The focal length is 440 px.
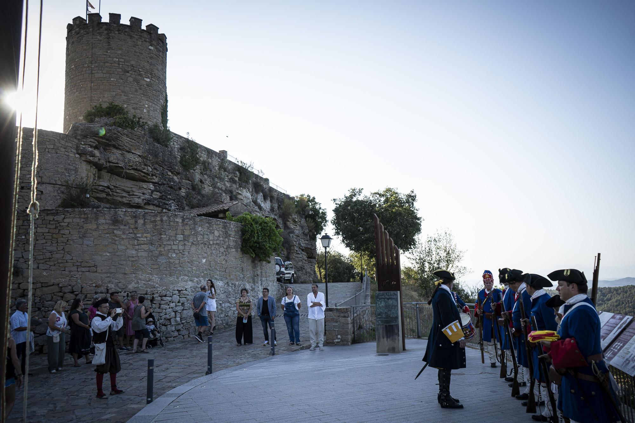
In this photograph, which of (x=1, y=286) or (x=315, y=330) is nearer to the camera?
(x=1, y=286)

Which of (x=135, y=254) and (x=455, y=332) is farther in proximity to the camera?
(x=135, y=254)

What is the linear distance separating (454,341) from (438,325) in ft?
0.98

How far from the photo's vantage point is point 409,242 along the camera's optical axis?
34969mm

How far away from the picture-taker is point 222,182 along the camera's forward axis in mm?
30234

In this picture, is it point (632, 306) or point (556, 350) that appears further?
point (632, 306)

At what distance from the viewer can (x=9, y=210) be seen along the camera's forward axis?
2.66 meters

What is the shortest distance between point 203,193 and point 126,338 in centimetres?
1562

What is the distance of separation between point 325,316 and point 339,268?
26309 mm

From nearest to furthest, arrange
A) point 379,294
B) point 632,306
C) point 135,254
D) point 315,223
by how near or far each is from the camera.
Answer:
point 632,306
point 379,294
point 135,254
point 315,223

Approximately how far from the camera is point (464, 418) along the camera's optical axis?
16.3 ft

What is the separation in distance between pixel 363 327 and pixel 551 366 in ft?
38.8

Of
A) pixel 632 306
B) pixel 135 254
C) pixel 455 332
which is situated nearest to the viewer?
pixel 455 332

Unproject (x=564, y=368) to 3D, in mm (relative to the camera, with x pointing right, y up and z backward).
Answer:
(1992, -1271, -3520)

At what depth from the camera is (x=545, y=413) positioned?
15.4 feet

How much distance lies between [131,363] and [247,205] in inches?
844

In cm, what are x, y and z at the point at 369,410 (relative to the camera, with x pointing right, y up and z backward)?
(65, -248, -543)

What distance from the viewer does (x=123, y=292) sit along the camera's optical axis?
46.2 feet

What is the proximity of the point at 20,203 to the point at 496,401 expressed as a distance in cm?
1896

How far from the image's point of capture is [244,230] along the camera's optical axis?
1797cm

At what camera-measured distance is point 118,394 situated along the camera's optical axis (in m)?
7.16

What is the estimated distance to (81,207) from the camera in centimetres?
1959

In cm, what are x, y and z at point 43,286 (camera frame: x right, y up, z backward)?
(-857, -236, -1365)
